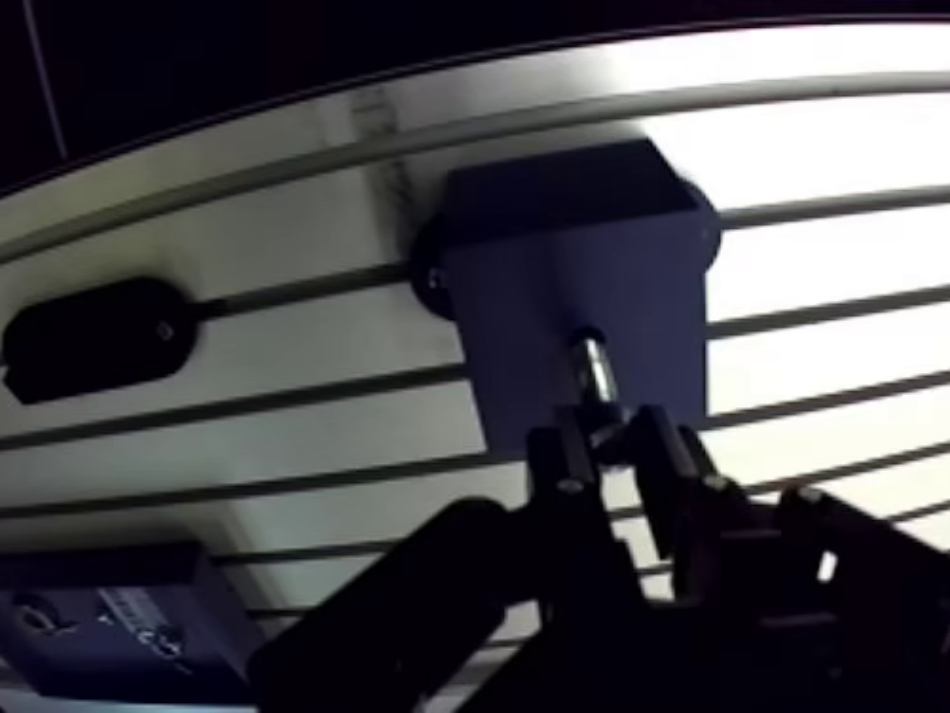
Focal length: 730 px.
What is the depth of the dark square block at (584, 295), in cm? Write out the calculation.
Physical size ≈ 7.6 cm
Edges: (448, 318), (706, 275)
Size in pixels = √((706 − 448)² + (318 − 275)²) = 262 px
Distance = focal length × physical size ÷ size in pixels = 730 × 7.6 ÷ 262 = 21.2 cm
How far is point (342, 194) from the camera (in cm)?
26.3
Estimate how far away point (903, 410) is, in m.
0.323
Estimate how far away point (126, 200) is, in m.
0.260
